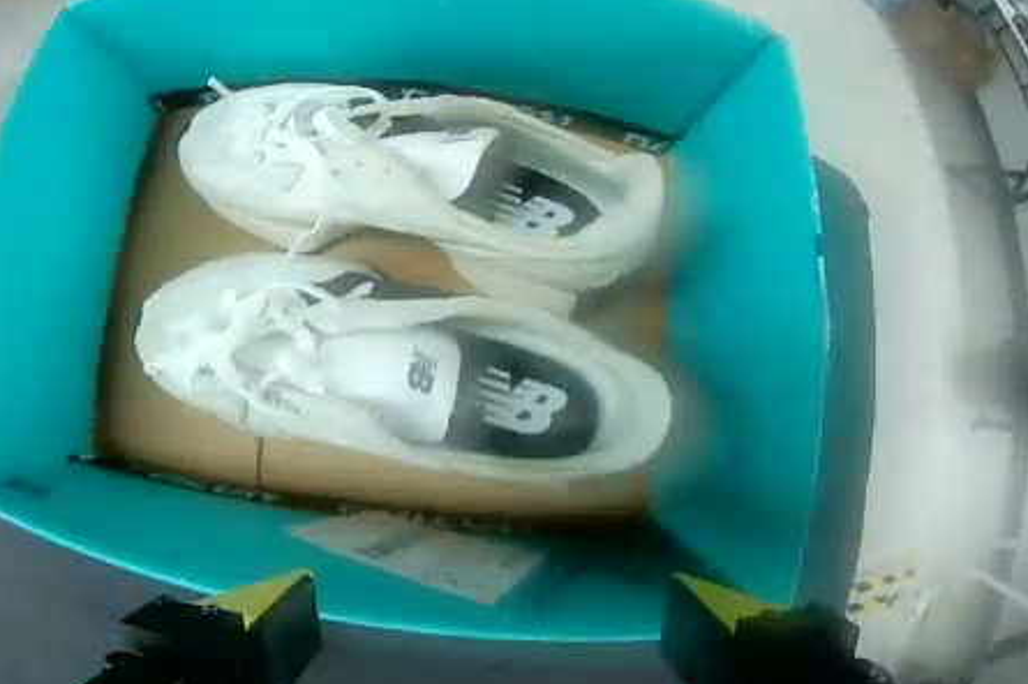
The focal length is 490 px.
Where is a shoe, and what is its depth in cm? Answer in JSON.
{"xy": [299, 347], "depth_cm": 19.2}
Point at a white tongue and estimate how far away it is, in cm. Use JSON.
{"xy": [444, 155], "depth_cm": 19.4}
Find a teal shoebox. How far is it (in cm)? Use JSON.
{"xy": [530, 28], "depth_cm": 19.9}
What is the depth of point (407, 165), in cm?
18.7
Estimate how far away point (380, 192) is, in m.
0.19
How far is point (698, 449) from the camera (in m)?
0.25
